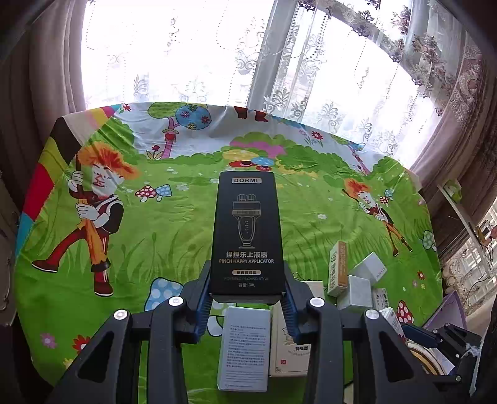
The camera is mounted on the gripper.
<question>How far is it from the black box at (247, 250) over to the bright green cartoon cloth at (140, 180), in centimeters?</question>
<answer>29.0 cm.</answer>
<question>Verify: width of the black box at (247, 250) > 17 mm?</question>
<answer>Yes.</answer>
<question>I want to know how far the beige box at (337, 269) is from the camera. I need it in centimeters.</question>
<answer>22.7 cm.</answer>
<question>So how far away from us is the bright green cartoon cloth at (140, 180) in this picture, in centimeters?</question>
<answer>30.5 cm.</answer>
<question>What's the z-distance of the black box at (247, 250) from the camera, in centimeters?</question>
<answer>10.0 cm.</answer>
